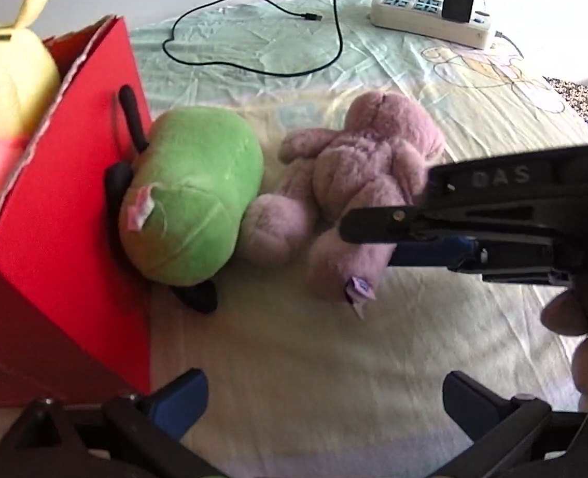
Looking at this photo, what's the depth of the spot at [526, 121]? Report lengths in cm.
Approx. 31.2cm

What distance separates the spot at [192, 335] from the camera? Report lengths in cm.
Approx. 19.8cm

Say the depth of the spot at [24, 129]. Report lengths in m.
Approx. 0.132m

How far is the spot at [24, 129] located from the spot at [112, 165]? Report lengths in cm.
Approx. 5.0cm

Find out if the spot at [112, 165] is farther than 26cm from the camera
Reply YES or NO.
NO

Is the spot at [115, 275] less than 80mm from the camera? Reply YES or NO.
NO

